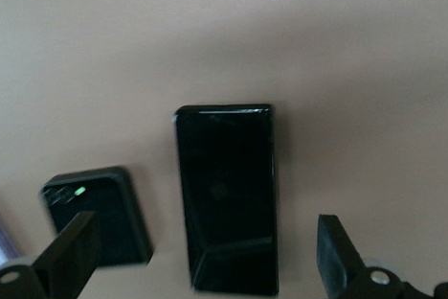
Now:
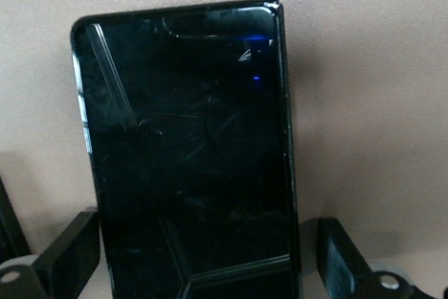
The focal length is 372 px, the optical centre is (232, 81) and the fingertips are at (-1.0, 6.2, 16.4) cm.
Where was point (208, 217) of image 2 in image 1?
[220, 198]
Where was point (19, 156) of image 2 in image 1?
[142, 168]
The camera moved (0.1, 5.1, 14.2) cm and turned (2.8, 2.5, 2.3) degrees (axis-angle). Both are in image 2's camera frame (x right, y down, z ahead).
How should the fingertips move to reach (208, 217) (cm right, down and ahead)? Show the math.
In image 1: (220, 198)
Lens distortion: small
Corrected for the turn = (220, 198) rotated by (-2.8, -2.5, -2.3) degrees = (209, 219)
Shift in y = 219 − 217 = 2 px, too small to triangulate
Depth by eye ≈ 12.7 cm
Right of the camera = (x − centre x) × depth ÷ focal length = (208 − 232) × 12.7 ÷ 372 = -0.8 cm
Down from the camera = (y − centre y) × depth ÷ focal length = (217 − 81) × 12.7 ÷ 372 = 4.6 cm
From the fingertips = (right, down, depth) − fingertips = (-0.8, 4.6, 12.7) − (-1.0, 6.2, 16.4) = (0.2, -1.6, -3.7) cm
Is that point where the fingertips would close? no
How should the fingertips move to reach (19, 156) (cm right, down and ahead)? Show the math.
In image 1: (142, 168)
Lens distortion: small
Corrected for the turn = (142, 168) rotated by (-2.8, -2.5, -2.3) degrees = (127, 193)
Shift in x = 127 − 19 = 108 px
Pixels from centre = 127 − 232 = -105 px
Depth = (focal length × move right − pixels from centre × move ahead) ÷ shift = (372 × 0.1 − (-105) × 14.2) ÷ 108 = (37.2 − (-1491)) ÷ 108 = 1528.2 ÷ 108 = 14.2 cm
Right of the camera = (x − centre x) × depth ÷ focal length = (19 − 232) × 14.2 ÷ 372 = -8.1 cm
Down from the camera = (y − centre y) × depth ÷ focal length = (156 − 81) × 14.2 ÷ 372 = 2.9 cm
From the fingertips = (right, down, depth) − fingertips = (-8.1, 2.9, 14.2) − (-1.0, 6.2, 16.4) = (-7.1, -3.3, -2.2) cm
Is that point where the fingertips would close? no
